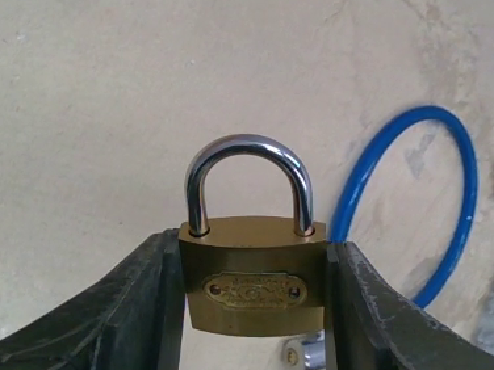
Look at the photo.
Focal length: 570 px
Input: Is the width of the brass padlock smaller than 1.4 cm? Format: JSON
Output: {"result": false}
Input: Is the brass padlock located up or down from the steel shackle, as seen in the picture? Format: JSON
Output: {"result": "down"}
